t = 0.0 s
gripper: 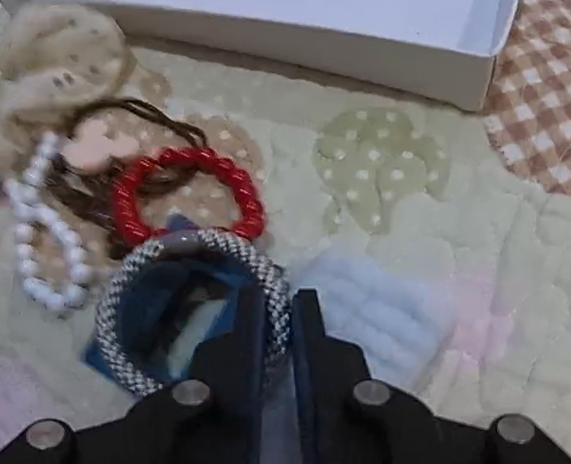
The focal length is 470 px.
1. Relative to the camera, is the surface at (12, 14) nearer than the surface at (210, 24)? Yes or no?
no
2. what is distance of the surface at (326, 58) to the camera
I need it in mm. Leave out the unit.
192
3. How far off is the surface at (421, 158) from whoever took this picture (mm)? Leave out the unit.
181
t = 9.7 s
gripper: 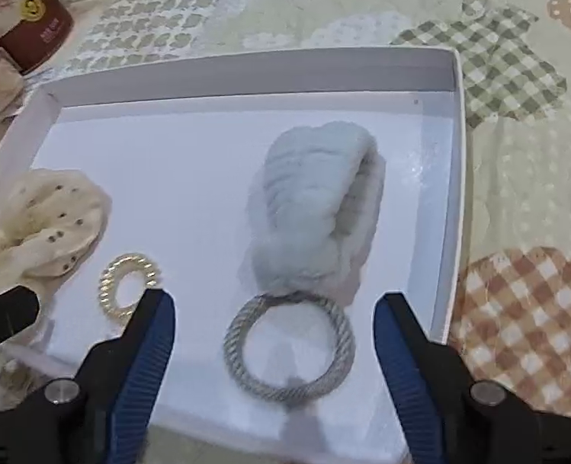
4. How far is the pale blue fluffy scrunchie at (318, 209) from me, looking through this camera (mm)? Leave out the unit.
194
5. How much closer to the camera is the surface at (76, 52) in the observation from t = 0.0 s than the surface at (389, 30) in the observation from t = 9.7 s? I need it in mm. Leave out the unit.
83
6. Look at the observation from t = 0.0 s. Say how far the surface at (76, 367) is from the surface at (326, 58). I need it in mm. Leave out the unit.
169
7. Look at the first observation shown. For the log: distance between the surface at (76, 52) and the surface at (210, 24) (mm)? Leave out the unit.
73
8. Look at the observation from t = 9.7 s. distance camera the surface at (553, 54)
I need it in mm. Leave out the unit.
237
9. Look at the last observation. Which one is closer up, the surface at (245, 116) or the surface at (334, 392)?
surface at (334, 392)
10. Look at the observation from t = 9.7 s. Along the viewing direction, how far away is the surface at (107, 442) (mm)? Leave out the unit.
73
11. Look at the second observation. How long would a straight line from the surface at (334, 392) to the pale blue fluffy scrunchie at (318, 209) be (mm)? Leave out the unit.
80
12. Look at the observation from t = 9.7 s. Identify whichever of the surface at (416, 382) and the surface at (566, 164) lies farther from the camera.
surface at (566, 164)
